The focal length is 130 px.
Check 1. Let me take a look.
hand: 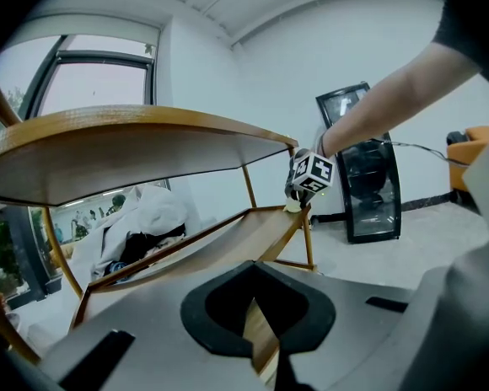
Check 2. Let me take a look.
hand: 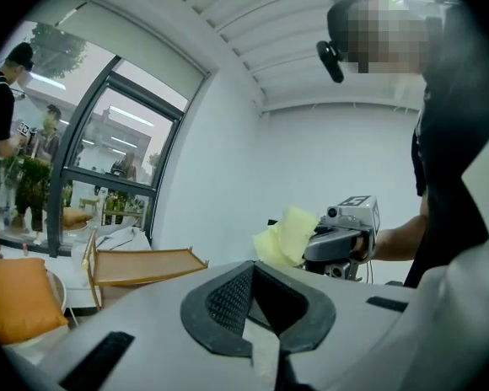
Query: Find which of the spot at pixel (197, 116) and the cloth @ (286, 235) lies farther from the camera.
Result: spot at pixel (197, 116)
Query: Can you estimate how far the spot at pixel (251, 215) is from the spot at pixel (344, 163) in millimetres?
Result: 1365
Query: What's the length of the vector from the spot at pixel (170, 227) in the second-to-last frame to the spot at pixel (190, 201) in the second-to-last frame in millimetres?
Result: 173
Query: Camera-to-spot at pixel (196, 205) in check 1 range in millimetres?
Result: 599
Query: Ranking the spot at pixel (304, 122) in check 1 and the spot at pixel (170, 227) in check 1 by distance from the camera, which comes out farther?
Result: spot at pixel (304, 122) in check 1
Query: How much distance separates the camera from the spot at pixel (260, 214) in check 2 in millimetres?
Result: 1677
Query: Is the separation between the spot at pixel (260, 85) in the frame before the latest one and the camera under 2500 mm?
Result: yes
